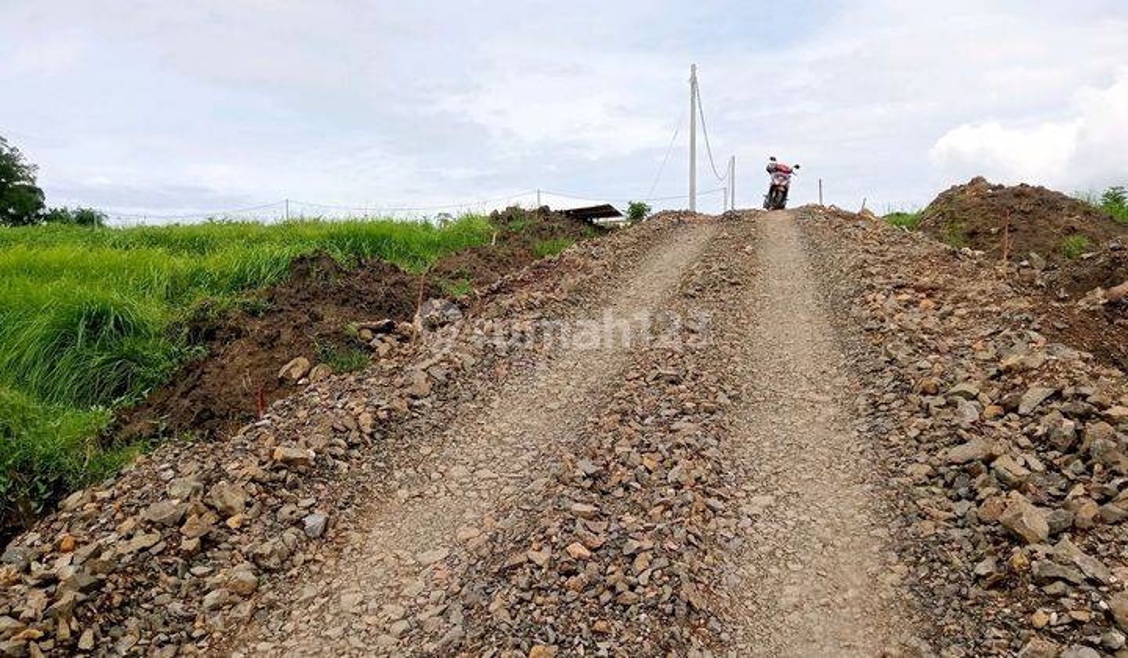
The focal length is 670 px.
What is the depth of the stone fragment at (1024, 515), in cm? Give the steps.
Endpoints: (1005, 502), (1049, 532)
Real size ≈ 31.1 cm
Size in pixels = sqrt((1049 - 1005)^2 + (532 - 502)^2) = 53 px
Distance = focal length * real size / size in pixels = 670 * 31.1 / 53 = 393.2 cm
